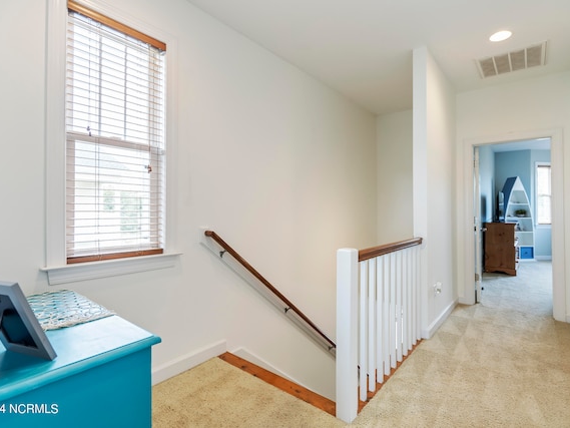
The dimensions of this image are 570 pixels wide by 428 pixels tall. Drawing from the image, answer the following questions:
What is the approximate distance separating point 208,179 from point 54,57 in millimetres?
1095

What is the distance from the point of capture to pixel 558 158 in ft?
10.8

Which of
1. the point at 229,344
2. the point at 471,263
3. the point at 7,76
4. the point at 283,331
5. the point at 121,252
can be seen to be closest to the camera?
the point at 7,76

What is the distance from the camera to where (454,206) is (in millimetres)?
3833

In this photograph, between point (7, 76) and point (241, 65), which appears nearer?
point (7, 76)

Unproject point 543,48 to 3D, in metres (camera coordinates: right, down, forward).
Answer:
(2.28, -1.46, 2.84)

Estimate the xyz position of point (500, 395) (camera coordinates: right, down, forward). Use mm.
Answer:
(1303, 1096, 1950)

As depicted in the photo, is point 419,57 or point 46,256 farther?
point 419,57

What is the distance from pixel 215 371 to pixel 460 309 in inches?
112

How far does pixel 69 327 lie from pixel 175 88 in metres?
1.62

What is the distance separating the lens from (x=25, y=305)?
0.81m

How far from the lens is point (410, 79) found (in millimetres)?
3592

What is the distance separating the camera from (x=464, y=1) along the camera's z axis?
88.2 inches

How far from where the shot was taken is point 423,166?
9.28 ft

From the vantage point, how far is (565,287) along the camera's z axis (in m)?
3.25

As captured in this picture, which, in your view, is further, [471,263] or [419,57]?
[471,263]

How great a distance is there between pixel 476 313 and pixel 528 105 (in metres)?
2.31

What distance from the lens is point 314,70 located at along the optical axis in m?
3.39

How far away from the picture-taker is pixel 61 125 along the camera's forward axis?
66.4 inches

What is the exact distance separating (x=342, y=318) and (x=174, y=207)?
4.18 feet

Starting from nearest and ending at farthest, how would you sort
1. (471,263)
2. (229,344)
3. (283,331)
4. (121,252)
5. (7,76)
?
1. (7,76)
2. (121,252)
3. (229,344)
4. (283,331)
5. (471,263)

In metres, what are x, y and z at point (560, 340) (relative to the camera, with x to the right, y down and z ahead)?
(2.35, 1.08, 2.74)

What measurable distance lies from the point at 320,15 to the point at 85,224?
214cm
